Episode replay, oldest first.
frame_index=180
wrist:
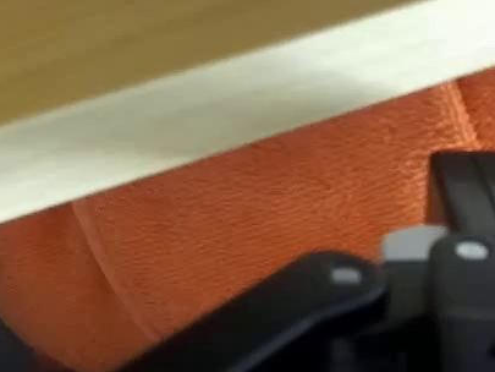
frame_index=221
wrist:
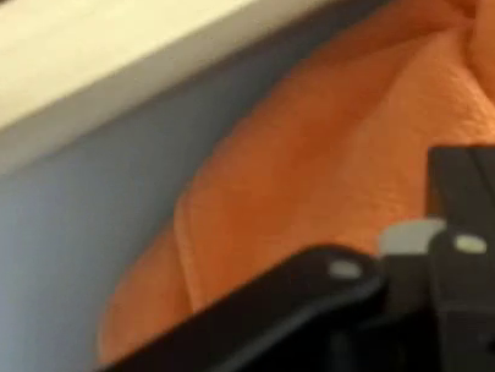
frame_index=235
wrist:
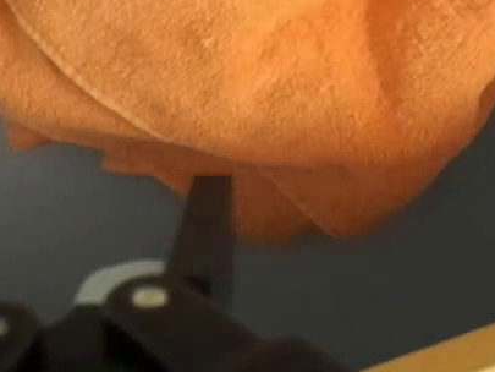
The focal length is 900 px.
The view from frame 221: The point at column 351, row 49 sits 0.307 metres from the camera.
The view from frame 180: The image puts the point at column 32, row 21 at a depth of 0.164 metres.
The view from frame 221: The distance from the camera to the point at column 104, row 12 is 0.177 metres.
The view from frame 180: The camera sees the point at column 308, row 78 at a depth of 0.150 metres.
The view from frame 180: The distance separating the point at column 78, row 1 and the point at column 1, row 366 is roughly 0.215 metres.
